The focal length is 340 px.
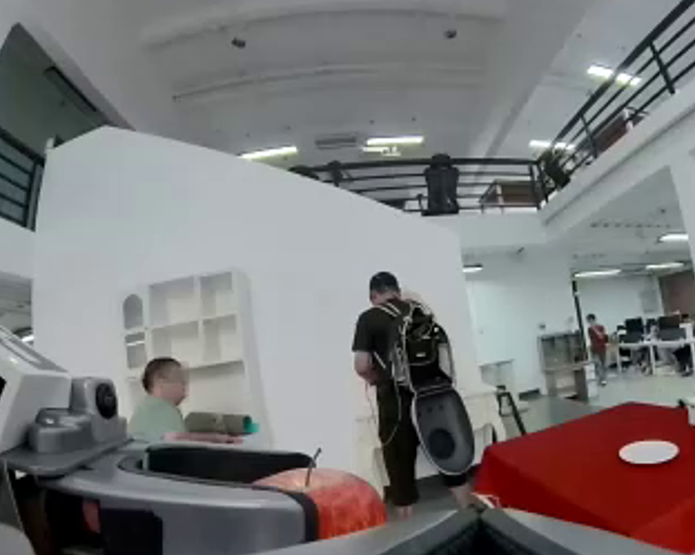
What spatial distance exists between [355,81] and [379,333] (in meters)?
5.61

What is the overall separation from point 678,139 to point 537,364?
409.8 centimetres

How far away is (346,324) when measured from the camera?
2685 millimetres

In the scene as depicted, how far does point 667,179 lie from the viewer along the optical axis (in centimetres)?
229.0

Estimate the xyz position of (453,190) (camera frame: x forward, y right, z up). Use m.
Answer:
(4.633, 1.403, 1.259)

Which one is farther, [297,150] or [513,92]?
[297,150]

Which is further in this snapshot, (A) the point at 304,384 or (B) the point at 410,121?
(B) the point at 410,121

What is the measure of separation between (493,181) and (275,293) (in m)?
3.63

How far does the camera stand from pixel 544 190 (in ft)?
14.63

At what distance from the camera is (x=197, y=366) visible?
2.46 meters

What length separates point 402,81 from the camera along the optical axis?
5977 mm

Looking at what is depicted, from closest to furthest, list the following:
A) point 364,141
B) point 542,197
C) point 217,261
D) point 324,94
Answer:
1. point 217,261
2. point 542,197
3. point 324,94
4. point 364,141

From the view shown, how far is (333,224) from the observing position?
2899 mm

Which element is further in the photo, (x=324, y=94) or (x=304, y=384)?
(x=324, y=94)

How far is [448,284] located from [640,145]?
85.83 inches

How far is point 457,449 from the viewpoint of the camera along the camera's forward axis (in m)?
1.51

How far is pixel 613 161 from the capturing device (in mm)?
2593

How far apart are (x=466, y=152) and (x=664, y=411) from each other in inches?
320.19

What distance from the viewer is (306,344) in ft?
8.76

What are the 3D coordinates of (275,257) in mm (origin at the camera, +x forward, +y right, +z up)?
(2841, -566, 159)

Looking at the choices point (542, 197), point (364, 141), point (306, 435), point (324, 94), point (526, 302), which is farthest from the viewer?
point (364, 141)

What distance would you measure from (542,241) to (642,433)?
404.2 cm

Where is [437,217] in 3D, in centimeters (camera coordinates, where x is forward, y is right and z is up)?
(429.3, 110.7, 79.5)
